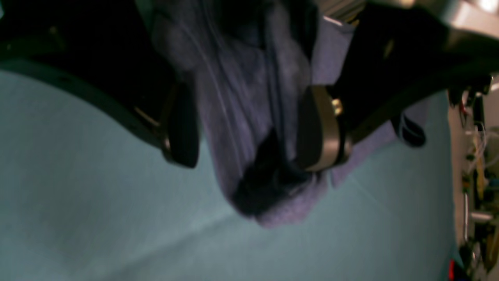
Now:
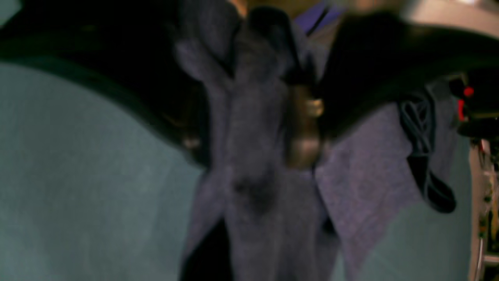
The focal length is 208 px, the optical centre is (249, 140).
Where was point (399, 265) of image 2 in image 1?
[379, 198]
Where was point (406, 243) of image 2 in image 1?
[386, 181]
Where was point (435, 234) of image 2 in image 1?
[413, 179]
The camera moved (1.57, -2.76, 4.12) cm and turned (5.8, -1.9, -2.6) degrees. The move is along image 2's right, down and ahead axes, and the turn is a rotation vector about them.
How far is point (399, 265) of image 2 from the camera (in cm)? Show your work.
In image 1: (379, 198)
Lens distortion: small
Without the rotation = (379, 198) rotated by (-5.8, 1.9, 2.6) degrees = (390, 229)
Disparity in y = 229 - 265 = -36 px
Pixels from centre = 229 - 140 = 89 px
Depth = (focal length * move down - pixels from centre * move ahead) / disparity = (208 * (-2.76) - 89 * 4.12) / (-36) = (-574.08 - 366.68) / (-36) = -940.76 / (-36) = 26.1 cm
